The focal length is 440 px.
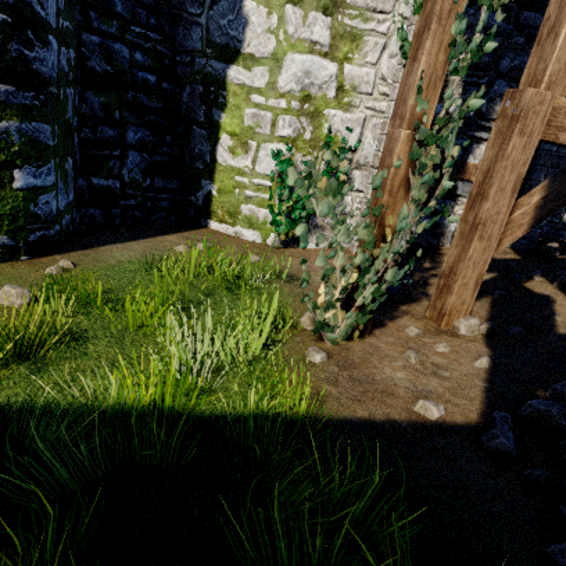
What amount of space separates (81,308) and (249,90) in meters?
4.99

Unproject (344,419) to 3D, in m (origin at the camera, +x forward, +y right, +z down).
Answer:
(3.30, 0.47, 1.06)

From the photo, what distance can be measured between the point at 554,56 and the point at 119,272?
16.4ft

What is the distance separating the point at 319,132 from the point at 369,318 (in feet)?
13.9

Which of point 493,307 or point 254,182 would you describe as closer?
point 493,307

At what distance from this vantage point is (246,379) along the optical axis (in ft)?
11.8

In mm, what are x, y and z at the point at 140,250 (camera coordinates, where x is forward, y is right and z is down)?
(6428, -2064, -424)

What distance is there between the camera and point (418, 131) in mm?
4287

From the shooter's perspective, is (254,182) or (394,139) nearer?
(394,139)

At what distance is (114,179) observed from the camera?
7.54 metres

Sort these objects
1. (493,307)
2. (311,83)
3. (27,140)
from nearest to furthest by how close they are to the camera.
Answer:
(27,140)
(493,307)
(311,83)

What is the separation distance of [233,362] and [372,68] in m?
5.77

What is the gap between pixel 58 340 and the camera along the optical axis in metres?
3.33

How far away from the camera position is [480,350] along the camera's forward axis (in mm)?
4923

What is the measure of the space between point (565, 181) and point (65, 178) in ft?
20.1

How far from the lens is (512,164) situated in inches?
192

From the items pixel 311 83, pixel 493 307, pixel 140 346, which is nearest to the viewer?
pixel 140 346

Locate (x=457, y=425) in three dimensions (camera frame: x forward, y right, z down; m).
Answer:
(3.51, 1.39, 1.16)

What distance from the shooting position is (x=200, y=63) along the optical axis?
26.7 ft

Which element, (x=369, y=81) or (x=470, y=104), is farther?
(x=369, y=81)

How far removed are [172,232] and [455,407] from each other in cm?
559

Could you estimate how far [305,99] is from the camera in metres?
7.51

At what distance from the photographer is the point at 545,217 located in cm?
525
